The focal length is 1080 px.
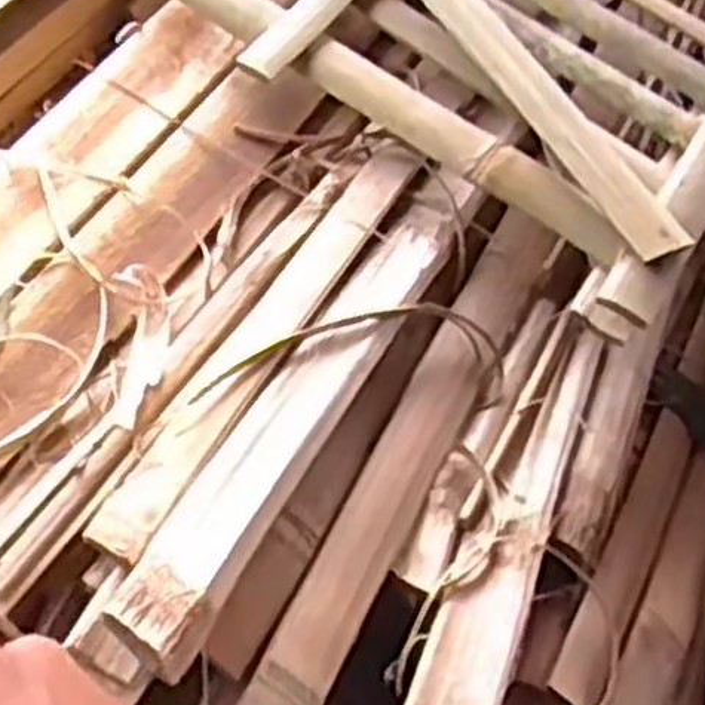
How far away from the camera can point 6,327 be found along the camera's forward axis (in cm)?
47.1

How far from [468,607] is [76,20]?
1.271ft

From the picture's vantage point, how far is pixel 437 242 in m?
0.550

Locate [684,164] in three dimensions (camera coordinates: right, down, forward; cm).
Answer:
(16.9, -9.7, 56.3)

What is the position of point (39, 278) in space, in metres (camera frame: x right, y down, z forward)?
(-0.144, -0.034, 0.486)

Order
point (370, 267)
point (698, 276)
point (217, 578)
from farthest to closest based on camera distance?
point (698, 276) → point (370, 267) → point (217, 578)

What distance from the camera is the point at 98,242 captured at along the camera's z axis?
50.6 centimetres

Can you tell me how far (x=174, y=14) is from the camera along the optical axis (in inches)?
22.74

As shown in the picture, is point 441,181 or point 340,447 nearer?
point 340,447

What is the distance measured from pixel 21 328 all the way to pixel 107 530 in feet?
0.338

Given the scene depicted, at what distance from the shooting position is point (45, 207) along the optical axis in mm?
499

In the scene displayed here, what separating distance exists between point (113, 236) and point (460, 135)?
182 millimetres

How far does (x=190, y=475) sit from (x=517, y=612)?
150 mm

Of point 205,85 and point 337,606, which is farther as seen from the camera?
point 205,85

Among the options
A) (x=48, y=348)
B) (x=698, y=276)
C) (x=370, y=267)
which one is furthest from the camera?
(x=698, y=276)

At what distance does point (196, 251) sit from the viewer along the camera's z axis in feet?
1.695

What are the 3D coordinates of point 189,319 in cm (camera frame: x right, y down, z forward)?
(-7.6, -1.5, 50.1)

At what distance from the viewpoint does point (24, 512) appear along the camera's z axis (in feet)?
1.423

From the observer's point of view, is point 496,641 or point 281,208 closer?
point 496,641

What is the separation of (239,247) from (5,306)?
4.61 inches

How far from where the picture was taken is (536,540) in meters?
0.502

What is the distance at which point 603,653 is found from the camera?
1.672ft

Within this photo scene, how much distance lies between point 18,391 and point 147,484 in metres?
0.072
